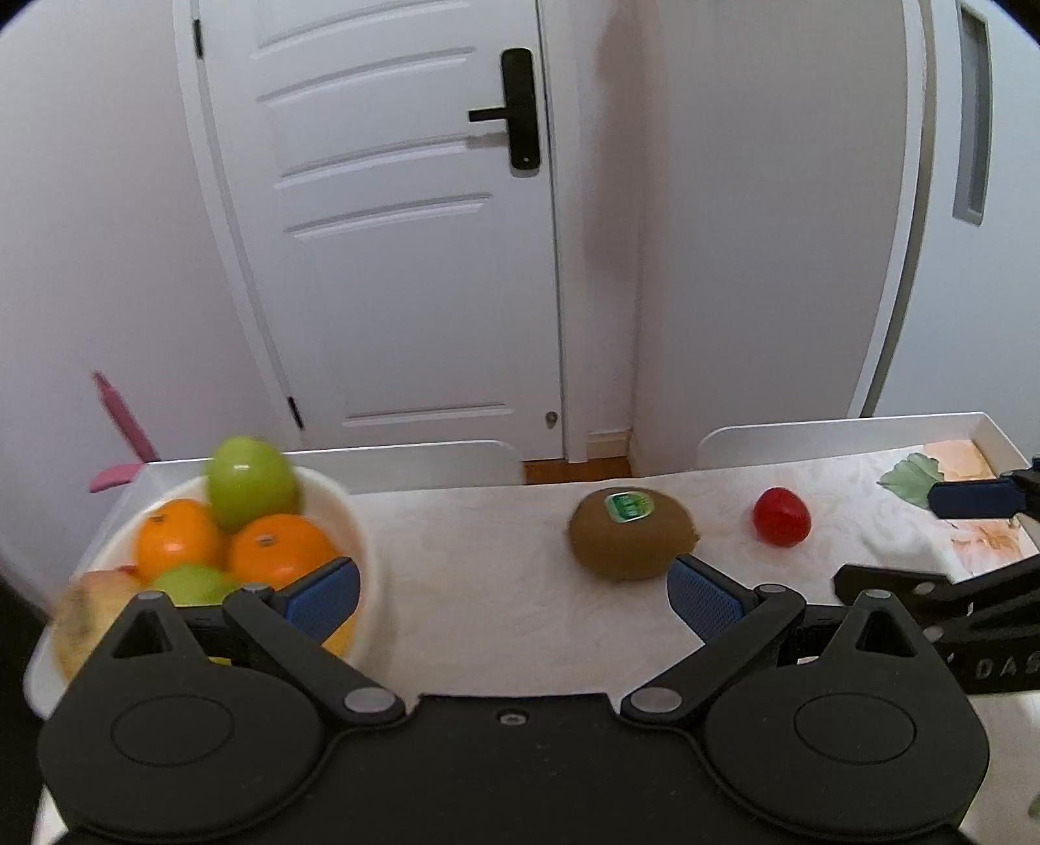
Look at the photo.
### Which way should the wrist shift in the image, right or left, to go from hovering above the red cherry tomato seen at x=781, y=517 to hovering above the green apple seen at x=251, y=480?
left

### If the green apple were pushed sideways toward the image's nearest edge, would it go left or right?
left

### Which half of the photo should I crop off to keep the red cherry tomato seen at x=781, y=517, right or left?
left

